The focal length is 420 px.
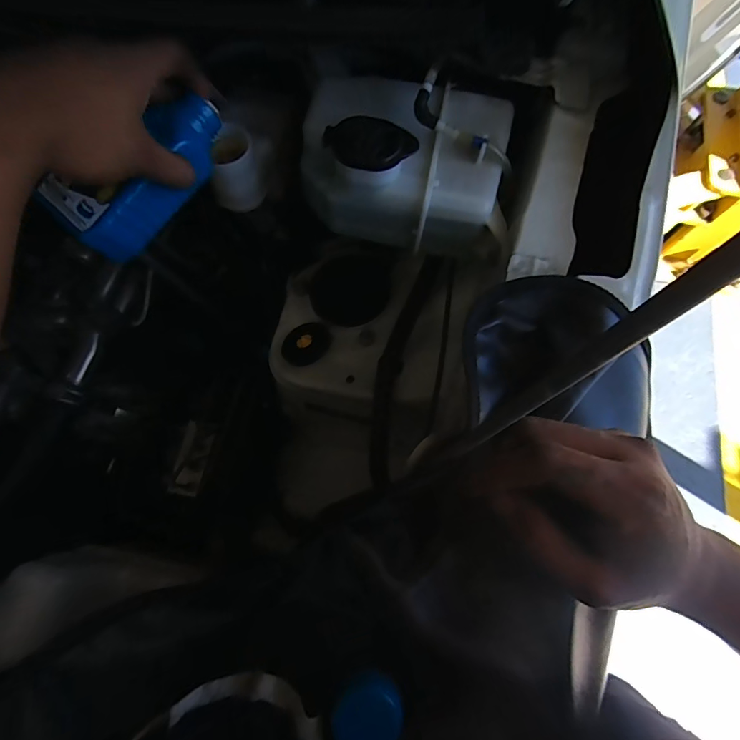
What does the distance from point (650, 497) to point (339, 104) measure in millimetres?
350

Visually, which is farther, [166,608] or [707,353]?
[707,353]

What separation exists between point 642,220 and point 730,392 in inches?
59.32

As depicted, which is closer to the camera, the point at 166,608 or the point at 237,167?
the point at 166,608

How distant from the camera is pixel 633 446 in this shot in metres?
0.20

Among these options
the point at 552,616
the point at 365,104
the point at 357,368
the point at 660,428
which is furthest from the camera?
the point at 660,428

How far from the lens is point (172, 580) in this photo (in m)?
0.41

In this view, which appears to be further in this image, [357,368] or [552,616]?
[357,368]

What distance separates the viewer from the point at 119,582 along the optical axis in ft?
1.28

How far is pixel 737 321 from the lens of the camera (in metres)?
1.43

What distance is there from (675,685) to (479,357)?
0.81 meters

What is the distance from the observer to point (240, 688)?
0.830 feet

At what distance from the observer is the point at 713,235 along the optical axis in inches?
52.06

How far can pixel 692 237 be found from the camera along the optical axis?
56.34 inches

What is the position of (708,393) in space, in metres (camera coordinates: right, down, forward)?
(1.136, 0.078, 1.399)

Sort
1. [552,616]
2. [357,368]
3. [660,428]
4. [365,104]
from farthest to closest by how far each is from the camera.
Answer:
[660,428]
[357,368]
[365,104]
[552,616]

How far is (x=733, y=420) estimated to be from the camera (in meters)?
1.36

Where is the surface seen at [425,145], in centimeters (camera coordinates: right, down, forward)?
(4.3, -17.5, 32.5)

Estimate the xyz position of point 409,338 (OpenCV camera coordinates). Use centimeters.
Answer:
(4.0, -3.2, 42.9)

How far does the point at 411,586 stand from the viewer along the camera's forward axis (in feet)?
0.82

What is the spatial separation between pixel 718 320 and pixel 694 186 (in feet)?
1.64

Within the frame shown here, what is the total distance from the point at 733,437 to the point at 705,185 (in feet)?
2.59

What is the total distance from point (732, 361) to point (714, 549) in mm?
1596
